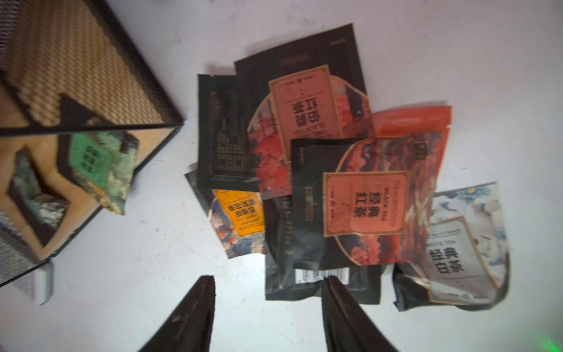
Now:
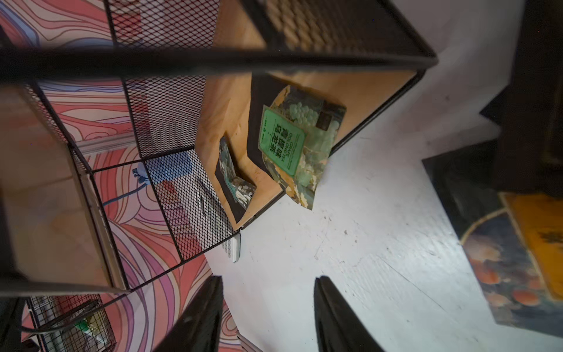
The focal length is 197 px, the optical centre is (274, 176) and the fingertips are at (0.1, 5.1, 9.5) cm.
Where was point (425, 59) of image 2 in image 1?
[176, 122]
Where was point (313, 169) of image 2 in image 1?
[121, 182]
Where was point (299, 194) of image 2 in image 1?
[112, 203]
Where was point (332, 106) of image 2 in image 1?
[129, 137]
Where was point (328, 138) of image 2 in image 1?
[129, 159]
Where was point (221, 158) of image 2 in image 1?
[17, 174]
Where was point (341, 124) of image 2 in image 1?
[137, 150]
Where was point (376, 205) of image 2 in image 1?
[172, 205]
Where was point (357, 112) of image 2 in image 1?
[147, 144]
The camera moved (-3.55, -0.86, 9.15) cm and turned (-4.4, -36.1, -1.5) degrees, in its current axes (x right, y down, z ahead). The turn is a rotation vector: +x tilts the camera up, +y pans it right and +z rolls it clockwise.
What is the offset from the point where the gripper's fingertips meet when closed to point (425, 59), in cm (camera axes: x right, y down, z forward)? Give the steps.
In image 1: (176, 122)
Lens distortion: small
Without the rotation = (176, 122) rotated by (4.4, 36.1, 1.5) degrees = (308, 110)
Shift in x = 308 - 425 = -117 px
Pixels from centre = 308 - 274 = 34 px
Depth = (focal length * move right - pixels from centre * move ahead) / shift = (197 * (-3.55) - 34 * 9.15) / (-117) = (-699.35 - 311.1) / (-117) = -1010.45 / (-117) = 8.6 cm
Right of the camera ~ 6.6 cm
Down from the camera ~ -4.8 cm
From the fingertips = (right, down, depth) - fingertips = (6.6, -4.8, 8.6) - (0.1, 5.1, 9.5) = (6.5, -9.9, -0.9) cm
Would closing now pinch that exact spot? no
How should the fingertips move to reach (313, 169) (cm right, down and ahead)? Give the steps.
In image 1: (121, 182)
Lens distortion: small
Without the rotation = (121, 182) rotated by (4.4, 36.1, 1.5) degrees = (268, 165)
Shift in x = 268 - 313 = -45 px
Pixels from centre = 268 - 274 = -6 px
Depth = (focal length * move right - pixels from centre * move ahead) / shift = (197 * (-3.55) - (-6) * 9.15) / (-45) = (-699.35 - (-54.9)) / (-45) = -644.45 / (-45) = 14.3 cm
Right of the camera = (x - centre x) * depth / focal length = (313 - 274) * 14.3 / 197 = 2.8 cm
Down from the camera = (y - centre y) * depth / focal length = (169 - 176) * 14.3 / 197 = -0.5 cm
From the fingertips = (right, down, depth) - fingertips = (2.8, -0.5, 14.3) - (0.1, 5.1, 9.5) = (2.7, -5.6, 4.8) cm
Would closing now pinch that exact spot? no
